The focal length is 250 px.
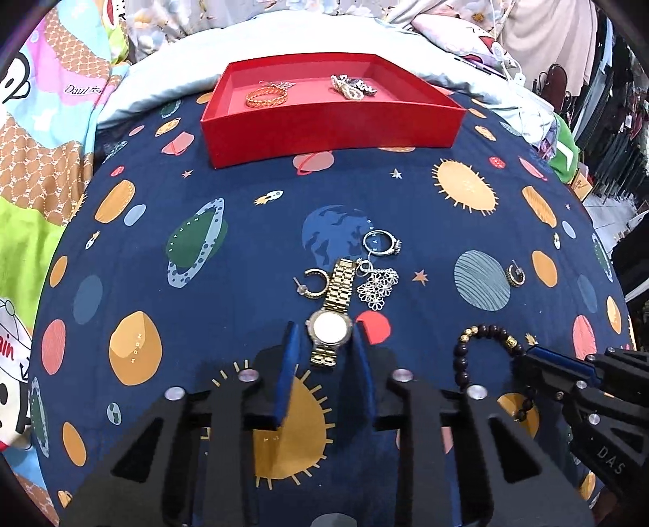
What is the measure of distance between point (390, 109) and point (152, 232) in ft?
0.70

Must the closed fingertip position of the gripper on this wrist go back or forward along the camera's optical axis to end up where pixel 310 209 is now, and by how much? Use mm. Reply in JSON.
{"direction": "forward", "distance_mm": 39}

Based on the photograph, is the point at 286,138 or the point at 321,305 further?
the point at 286,138

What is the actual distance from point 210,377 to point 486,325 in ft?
0.53

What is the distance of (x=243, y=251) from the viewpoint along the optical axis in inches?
5.93

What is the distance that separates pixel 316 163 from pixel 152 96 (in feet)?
1.11

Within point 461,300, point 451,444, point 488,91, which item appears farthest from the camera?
point 488,91

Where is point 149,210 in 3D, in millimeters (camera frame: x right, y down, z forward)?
(-148, -45, 169)

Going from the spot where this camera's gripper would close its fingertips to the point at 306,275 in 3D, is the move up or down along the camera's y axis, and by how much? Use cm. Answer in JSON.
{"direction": "up", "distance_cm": 2.8}

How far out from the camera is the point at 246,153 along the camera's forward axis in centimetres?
18.6

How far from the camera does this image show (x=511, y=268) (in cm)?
14.9

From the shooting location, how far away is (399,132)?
199mm

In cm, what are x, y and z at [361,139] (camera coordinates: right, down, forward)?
(3.2, -11.0, 19.9)

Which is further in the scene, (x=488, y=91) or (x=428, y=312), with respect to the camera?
(x=488, y=91)

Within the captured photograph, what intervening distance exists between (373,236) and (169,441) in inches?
5.97

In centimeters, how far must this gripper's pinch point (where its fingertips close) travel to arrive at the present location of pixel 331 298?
1.7

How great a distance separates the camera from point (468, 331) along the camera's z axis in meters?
0.12

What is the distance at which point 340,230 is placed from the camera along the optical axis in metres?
0.16

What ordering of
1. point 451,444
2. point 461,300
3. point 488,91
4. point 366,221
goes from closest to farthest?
point 451,444 → point 461,300 → point 366,221 → point 488,91

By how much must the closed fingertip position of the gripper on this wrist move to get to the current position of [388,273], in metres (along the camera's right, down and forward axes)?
(0.038, -0.029, 0.015)

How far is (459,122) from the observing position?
7.60 inches

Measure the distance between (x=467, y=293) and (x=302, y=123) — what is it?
0.17 metres

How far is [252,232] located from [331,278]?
0.06 m

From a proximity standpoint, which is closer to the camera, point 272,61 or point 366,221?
point 366,221

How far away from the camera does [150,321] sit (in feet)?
0.40

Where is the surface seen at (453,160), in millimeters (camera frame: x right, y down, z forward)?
(129, -104, 212)

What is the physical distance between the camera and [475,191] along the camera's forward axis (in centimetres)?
19.0
